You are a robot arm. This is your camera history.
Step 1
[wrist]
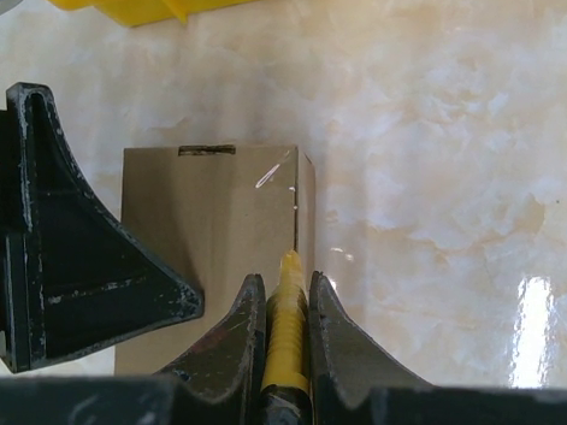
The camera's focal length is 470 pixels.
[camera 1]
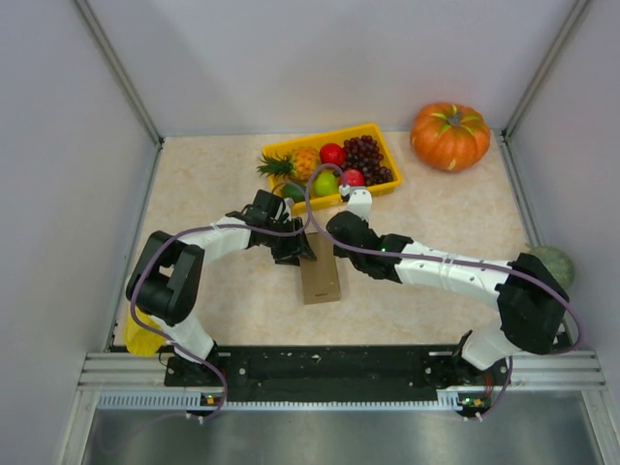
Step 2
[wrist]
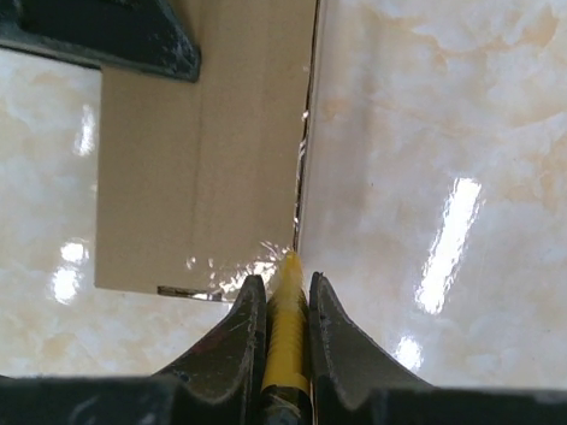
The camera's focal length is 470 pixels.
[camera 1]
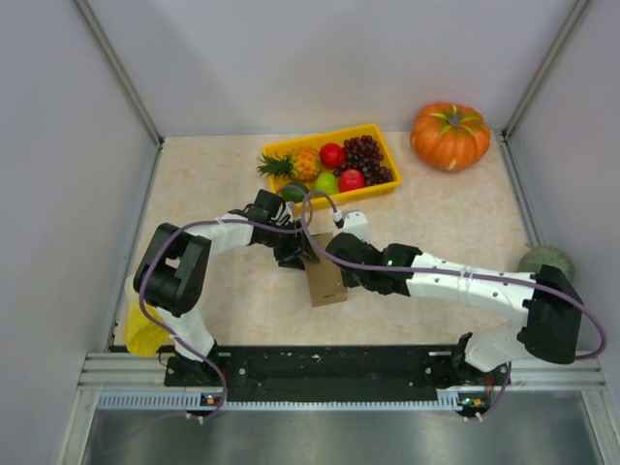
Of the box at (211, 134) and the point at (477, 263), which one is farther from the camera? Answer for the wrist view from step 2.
the point at (477, 263)
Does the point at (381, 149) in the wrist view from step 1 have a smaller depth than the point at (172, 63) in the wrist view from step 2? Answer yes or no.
no
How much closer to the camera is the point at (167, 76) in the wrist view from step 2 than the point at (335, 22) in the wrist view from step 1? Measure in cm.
8.6 centimeters
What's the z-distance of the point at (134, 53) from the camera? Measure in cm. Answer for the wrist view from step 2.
approximately 18.2 centimeters
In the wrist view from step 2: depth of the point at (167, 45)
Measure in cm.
approximately 19.1 centimeters
